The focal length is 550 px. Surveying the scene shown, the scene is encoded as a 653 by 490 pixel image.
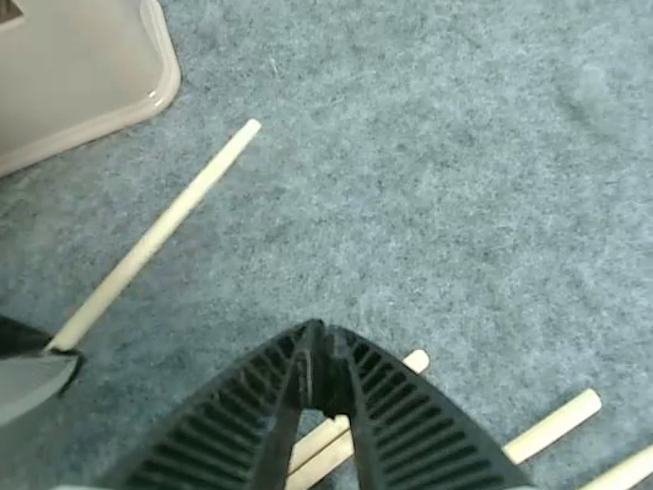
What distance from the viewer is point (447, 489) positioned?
0.252 feet

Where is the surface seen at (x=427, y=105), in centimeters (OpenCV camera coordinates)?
(3.7, -5.1, 20.0)

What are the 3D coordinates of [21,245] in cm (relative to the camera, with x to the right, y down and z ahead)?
(-10.9, 0.0, 20.7)

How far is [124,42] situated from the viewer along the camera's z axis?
197 mm

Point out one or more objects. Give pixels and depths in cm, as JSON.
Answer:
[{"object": "basket", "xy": [63, 46], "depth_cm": 18.5}]

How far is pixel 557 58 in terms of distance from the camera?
0.20 m

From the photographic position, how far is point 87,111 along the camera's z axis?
0.21m

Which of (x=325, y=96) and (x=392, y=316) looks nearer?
(x=392, y=316)

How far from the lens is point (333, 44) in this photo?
219mm

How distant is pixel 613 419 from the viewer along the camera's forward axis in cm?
14.9

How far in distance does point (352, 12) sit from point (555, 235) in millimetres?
123

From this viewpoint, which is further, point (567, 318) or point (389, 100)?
point (389, 100)

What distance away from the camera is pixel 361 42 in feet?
0.71

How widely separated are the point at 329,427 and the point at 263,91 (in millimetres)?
128

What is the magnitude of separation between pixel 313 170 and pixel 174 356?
0.08 meters

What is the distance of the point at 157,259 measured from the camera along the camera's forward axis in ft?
0.64

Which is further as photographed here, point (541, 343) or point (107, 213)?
point (107, 213)

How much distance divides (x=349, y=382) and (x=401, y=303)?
7.0 cm
